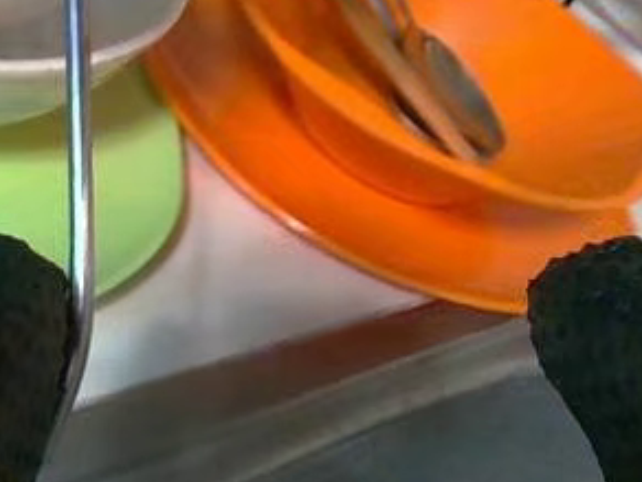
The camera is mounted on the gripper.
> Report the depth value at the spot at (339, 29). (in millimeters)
About 346mm.
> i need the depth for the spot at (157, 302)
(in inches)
About 10.4in.
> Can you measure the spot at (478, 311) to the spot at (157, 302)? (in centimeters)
About 12.2cm.
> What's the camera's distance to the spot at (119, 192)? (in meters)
About 0.268m.
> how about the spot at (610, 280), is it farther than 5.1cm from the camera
Yes.
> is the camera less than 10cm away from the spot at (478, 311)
No.
